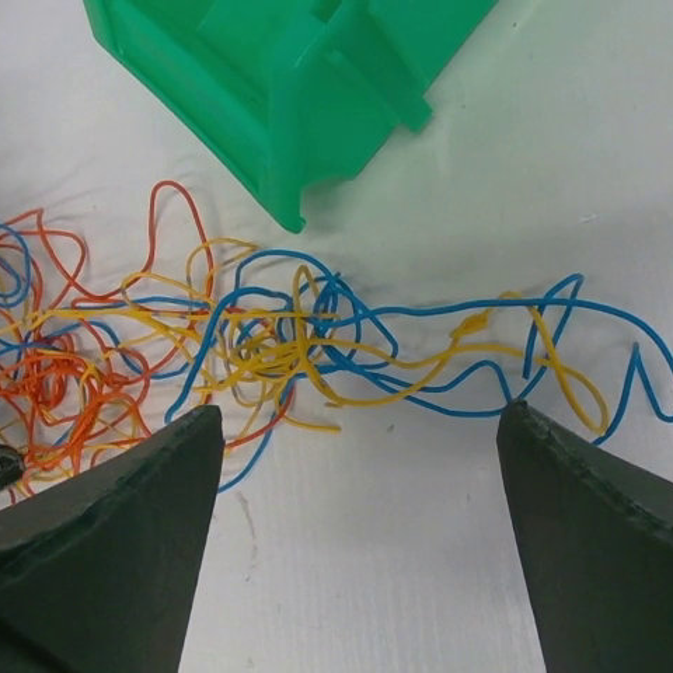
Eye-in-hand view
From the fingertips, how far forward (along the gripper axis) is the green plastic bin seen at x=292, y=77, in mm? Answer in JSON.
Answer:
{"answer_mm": 65}
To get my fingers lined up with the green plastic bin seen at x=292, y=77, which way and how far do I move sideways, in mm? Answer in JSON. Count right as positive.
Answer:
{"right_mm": -17}
